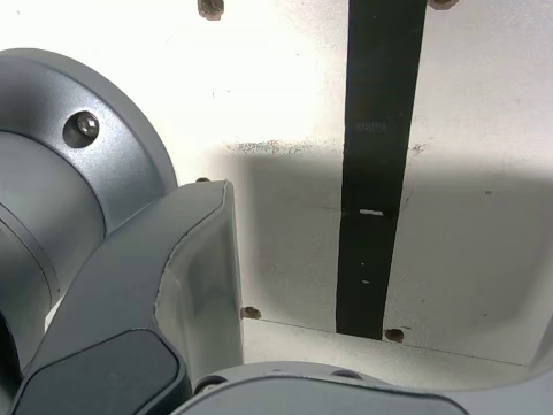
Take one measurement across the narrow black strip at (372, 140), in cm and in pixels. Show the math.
Physical size ≈ 2.0 cm
Endpoints: (345, 137), (407, 145)
Apparent size = sqrt((407 - 345)^2 + (145 - 137)^2) = 63 px
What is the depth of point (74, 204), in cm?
15.5
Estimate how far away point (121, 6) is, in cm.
14.2
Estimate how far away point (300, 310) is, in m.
0.20
